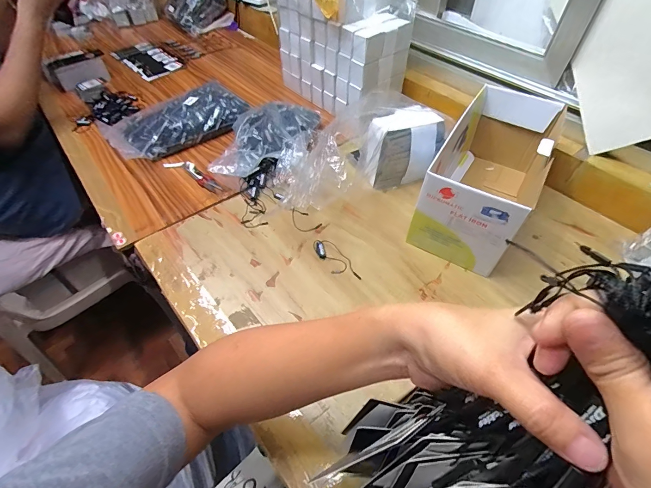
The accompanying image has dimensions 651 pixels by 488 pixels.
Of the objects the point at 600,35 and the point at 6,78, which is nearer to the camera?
the point at 600,35

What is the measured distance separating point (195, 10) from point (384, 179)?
0.933 meters

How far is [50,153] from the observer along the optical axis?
0.808m

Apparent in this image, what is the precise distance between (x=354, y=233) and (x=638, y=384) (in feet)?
1.405

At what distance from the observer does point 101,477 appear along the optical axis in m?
0.204

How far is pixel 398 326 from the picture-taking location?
7.70 inches

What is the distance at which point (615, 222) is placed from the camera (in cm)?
55.0

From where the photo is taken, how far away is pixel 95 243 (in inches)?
36.38

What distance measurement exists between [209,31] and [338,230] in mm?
952

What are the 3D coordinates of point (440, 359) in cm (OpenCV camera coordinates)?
(5.7, 5.8, 17.1)

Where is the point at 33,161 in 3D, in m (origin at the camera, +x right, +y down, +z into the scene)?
(-0.665, -0.188, 0.782)

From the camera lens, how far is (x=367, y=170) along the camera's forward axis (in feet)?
1.939

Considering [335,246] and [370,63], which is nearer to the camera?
[335,246]

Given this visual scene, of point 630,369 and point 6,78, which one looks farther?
point 6,78

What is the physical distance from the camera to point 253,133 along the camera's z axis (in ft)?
2.009

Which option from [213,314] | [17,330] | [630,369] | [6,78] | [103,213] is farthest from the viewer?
[17,330]

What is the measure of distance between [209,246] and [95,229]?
598mm

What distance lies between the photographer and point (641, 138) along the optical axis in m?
0.509

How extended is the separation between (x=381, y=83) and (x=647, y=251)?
51.5 cm

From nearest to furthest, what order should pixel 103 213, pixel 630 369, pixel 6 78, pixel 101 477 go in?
1. pixel 630 369
2. pixel 101 477
3. pixel 103 213
4. pixel 6 78

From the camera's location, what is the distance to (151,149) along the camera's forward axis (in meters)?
0.650

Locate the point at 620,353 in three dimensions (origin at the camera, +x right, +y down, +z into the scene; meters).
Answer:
(0.106, 0.039, 0.123)

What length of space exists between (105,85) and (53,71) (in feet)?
0.330
